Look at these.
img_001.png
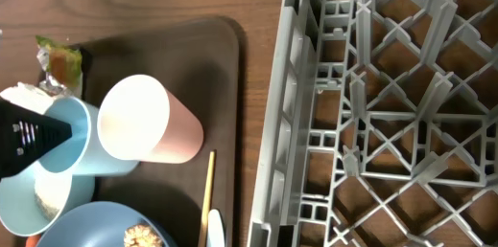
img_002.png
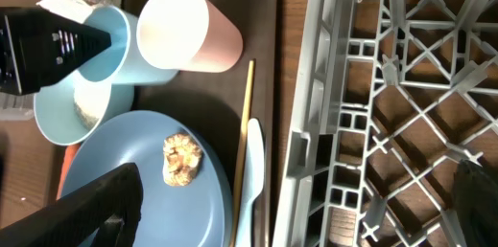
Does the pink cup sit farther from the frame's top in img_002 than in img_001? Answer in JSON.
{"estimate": "no"}
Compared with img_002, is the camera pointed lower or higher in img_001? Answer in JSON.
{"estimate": "higher"}
